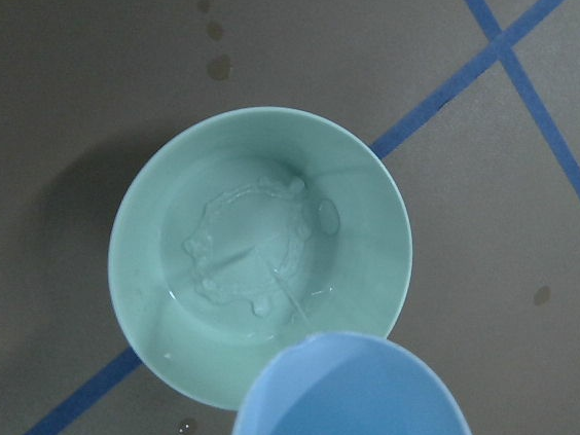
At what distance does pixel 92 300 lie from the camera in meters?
0.210

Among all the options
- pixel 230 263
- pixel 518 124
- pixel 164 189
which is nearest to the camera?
pixel 164 189

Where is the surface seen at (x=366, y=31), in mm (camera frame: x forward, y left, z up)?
(229, -37, 90)

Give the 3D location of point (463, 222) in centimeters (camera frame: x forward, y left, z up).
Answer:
(25.4, -9.4, -0.3)

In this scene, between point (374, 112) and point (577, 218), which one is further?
point (577, 218)

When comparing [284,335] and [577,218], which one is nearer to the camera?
[284,335]

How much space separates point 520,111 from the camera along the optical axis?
25.6 cm

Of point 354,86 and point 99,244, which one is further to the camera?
point 354,86

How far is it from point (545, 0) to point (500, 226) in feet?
0.409

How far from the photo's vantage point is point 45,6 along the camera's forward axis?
0.638 feet

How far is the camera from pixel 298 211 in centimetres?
22.5

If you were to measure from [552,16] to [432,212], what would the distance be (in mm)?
127

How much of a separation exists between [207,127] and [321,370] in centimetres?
9.3

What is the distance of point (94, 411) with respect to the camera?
215 millimetres

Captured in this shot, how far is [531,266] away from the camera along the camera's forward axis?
0.269 meters

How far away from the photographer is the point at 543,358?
278mm

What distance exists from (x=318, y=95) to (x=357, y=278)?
8.9cm

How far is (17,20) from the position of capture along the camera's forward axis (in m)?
0.192

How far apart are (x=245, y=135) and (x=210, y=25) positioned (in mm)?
57

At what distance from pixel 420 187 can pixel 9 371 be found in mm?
208

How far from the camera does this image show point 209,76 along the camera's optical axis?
213 mm

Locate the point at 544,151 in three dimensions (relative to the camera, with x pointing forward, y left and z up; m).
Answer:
(0.263, -0.143, 0.037)

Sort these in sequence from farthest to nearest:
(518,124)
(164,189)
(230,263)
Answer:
(518,124) > (230,263) > (164,189)
